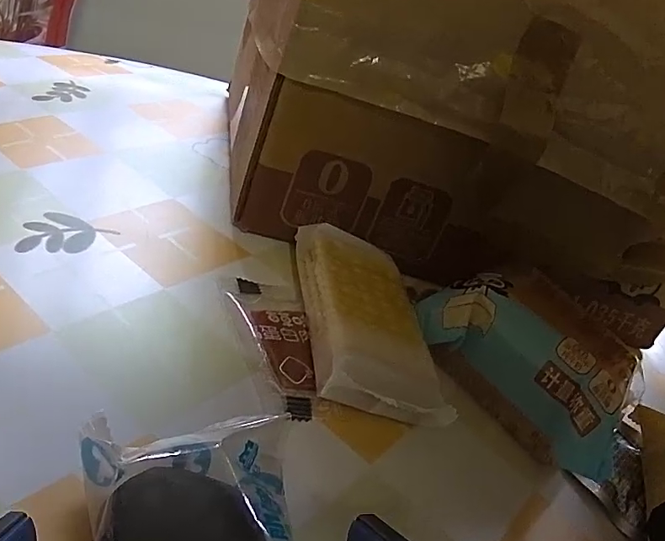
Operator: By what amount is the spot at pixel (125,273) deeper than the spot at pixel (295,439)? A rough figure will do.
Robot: Approximately 37 millimeters.
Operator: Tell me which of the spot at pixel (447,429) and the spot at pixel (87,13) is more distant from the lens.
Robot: The spot at pixel (87,13).
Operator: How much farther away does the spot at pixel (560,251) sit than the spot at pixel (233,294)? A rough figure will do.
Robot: Approximately 65 millimeters.
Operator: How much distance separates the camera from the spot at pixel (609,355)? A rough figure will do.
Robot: Approximately 263 millimeters.
